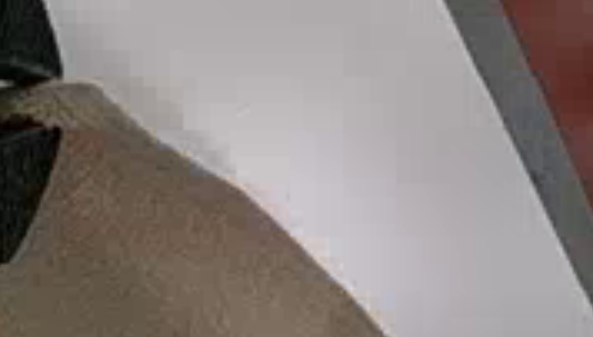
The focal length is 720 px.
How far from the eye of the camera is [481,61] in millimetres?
2213

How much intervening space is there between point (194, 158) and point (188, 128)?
14 millimetres

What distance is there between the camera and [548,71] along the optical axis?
256.6 cm

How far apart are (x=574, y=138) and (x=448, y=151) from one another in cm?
236.3

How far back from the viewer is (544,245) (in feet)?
1.954

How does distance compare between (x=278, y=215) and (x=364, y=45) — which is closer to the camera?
(x=278, y=215)

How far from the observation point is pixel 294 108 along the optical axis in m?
0.391

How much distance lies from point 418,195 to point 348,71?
0.097m

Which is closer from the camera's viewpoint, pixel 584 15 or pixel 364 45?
pixel 364 45

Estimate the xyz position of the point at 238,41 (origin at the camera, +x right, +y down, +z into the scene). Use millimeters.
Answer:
(-30, -65, 365)

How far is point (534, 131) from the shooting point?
2.433 m

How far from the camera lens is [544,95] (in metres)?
2.519

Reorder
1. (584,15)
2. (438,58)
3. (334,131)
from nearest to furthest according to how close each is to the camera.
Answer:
(334,131), (438,58), (584,15)

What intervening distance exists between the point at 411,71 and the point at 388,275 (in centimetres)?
13.4

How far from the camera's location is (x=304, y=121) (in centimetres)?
39.7

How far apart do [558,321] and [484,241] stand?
0.421 feet

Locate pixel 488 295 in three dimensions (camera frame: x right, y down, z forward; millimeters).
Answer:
(137, 89, 522)

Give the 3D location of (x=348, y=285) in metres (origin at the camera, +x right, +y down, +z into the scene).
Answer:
(0.029, 0.065, 0.413)

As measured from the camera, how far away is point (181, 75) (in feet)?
1.107

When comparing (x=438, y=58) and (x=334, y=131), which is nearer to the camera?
(x=334, y=131)

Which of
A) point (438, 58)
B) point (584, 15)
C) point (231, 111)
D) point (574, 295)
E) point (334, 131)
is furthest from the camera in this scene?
point (584, 15)

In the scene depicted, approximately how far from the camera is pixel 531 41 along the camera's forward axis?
2485 millimetres

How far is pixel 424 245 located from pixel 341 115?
0.362 feet
